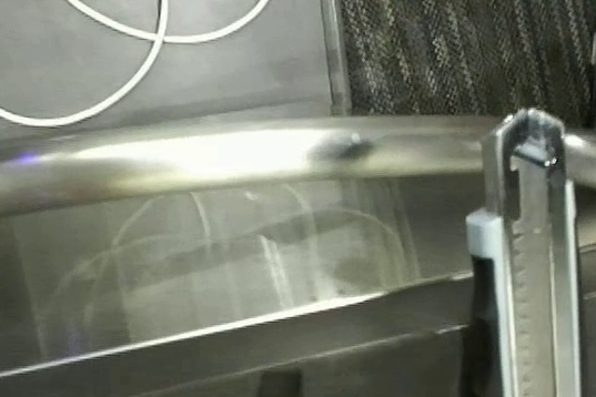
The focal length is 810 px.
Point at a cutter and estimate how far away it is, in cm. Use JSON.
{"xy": [533, 354], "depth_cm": 24.1}
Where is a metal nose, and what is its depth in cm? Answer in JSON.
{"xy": [531, 153], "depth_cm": 22.4}
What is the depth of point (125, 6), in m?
0.968
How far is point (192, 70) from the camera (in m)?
1.016
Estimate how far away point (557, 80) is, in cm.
121.0
